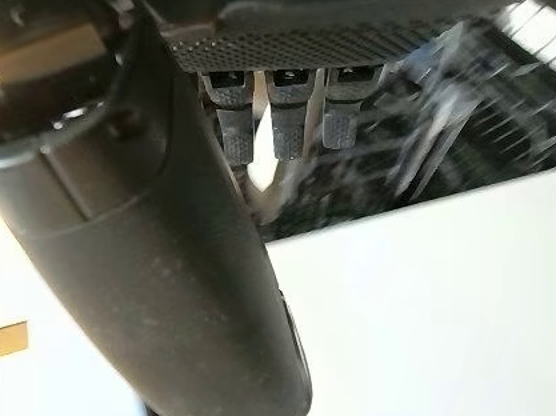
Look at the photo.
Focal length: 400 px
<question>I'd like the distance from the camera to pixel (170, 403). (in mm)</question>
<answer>About 77 millimeters</answer>
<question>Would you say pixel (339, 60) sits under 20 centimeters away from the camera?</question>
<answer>Yes</answer>
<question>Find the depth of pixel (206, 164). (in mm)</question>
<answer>About 63 millimeters</answer>
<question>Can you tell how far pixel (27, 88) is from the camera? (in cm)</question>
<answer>About 5.0 centimeters</answer>
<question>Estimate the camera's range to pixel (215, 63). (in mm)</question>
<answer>About 86 millimeters</answer>
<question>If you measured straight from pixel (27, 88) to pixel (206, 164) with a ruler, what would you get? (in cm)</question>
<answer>About 2.5 centimeters</answer>
